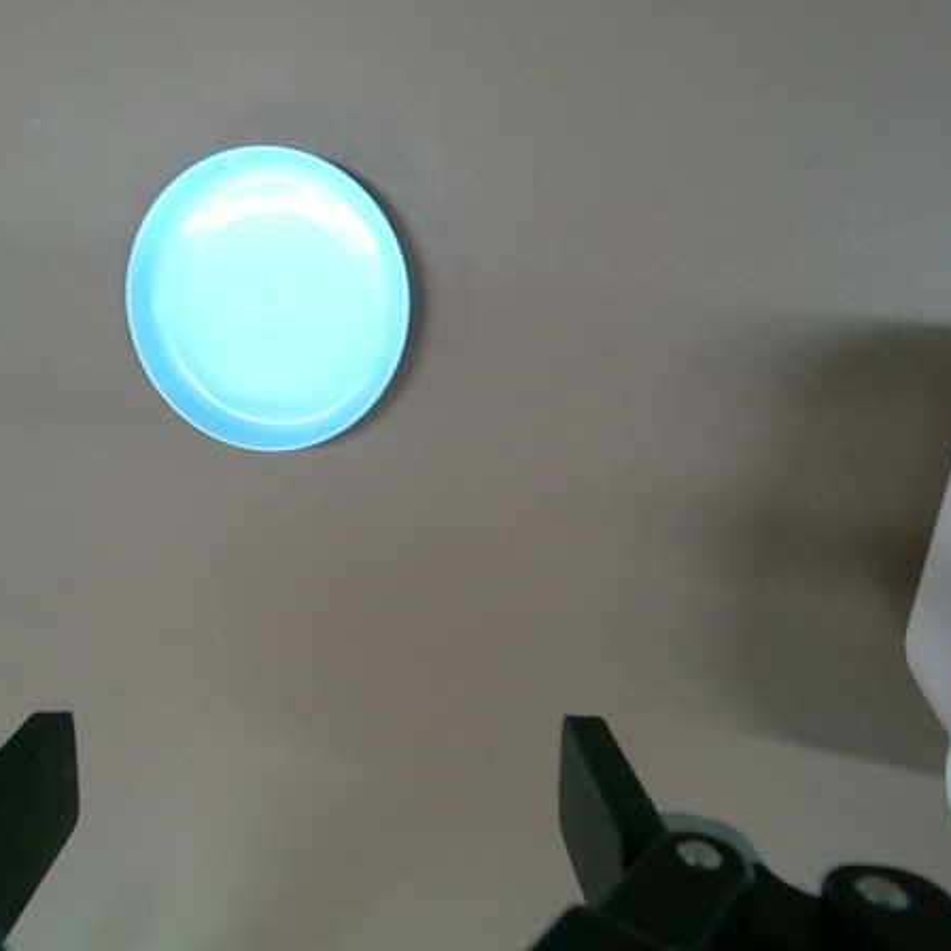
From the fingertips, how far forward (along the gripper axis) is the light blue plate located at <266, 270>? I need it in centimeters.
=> 36.2
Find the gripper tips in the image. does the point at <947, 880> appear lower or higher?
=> lower
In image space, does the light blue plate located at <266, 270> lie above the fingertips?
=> yes
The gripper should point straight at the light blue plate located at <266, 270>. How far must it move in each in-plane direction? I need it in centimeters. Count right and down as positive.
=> [-5.5, -14.3]
